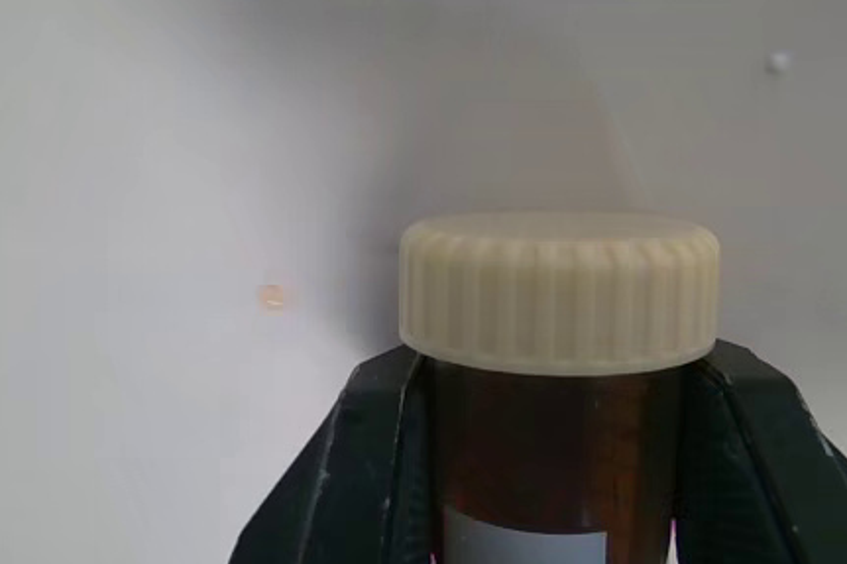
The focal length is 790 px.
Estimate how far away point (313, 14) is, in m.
0.091
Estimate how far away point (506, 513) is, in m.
0.078
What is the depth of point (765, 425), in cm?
7.0
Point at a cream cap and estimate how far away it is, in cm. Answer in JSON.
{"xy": [508, 291], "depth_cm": 7.3}
